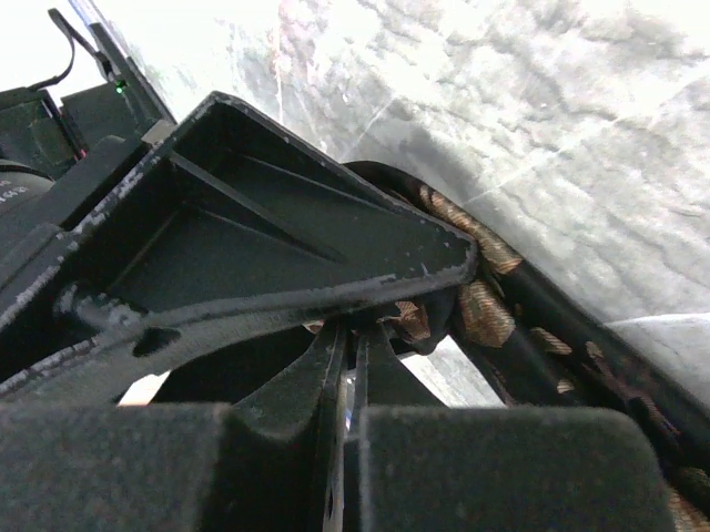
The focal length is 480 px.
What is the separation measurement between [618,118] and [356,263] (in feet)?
0.207

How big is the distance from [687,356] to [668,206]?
3.2cm

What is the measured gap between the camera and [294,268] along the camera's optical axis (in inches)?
4.56

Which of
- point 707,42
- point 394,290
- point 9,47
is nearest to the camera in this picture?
point 707,42

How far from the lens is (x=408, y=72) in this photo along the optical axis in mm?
122

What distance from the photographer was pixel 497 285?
0.124 meters

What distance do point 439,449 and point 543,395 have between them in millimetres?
96

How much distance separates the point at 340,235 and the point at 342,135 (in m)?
0.062

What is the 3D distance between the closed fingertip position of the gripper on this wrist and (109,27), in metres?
0.467

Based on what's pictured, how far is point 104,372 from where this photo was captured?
9.9 cm

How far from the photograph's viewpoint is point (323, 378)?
9.1 centimetres

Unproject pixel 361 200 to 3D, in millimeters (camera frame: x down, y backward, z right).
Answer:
(-17, -127, 2)

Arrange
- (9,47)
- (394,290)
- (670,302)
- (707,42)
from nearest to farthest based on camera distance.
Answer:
1. (707,42)
2. (670,302)
3. (394,290)
4. (9,47)

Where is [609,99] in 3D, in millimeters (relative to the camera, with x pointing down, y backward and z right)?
(-29, -80, 44)

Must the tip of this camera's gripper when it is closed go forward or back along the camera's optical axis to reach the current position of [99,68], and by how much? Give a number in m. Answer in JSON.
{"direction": "forward", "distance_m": 0.355}

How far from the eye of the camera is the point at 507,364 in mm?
125

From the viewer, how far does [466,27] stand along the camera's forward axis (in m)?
0.099

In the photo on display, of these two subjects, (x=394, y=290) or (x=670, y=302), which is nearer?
(x=670, y=302)

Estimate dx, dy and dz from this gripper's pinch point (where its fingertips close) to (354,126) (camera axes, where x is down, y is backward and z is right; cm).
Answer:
(-6.4, -1.0, -0.1)

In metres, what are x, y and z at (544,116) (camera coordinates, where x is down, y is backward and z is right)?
(-0.030, -0.093, 0.037)

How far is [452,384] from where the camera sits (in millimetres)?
192

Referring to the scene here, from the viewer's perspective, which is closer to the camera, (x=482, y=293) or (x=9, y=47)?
(x=482, y=293)

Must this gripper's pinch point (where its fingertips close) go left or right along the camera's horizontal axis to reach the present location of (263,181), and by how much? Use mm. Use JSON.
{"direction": "left", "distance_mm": 26}

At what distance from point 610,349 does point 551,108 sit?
0.175 ft

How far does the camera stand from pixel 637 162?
8.1 cm

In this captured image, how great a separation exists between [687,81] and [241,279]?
0.306ft

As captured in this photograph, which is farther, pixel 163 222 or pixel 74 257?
pixel 163 222
